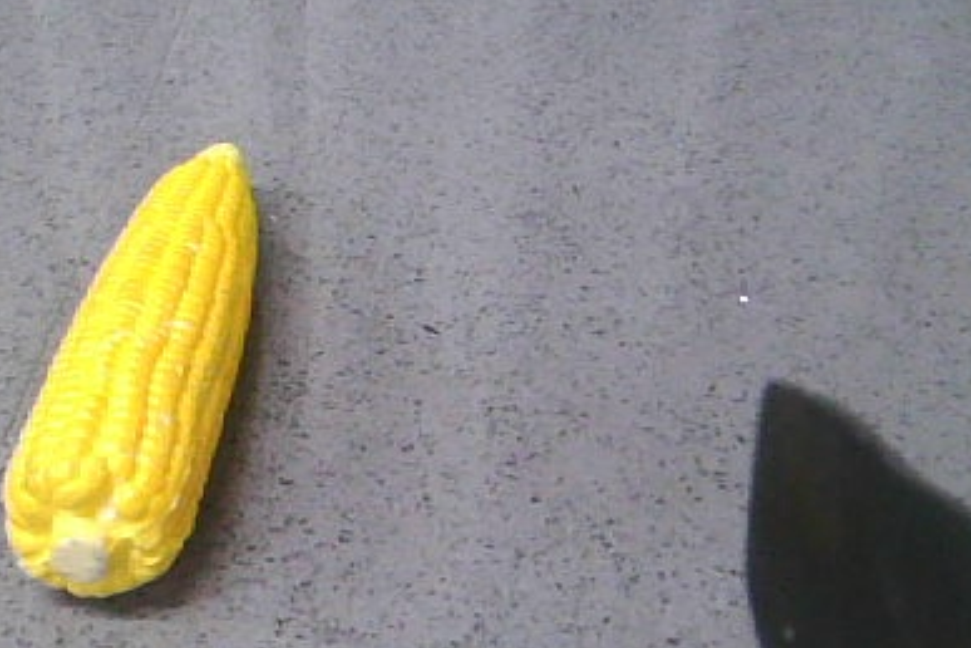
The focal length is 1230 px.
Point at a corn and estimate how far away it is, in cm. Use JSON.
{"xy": [111, 460], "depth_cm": 29.6}
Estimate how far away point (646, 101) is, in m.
0.52
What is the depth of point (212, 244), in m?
0.37
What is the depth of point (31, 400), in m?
0.38
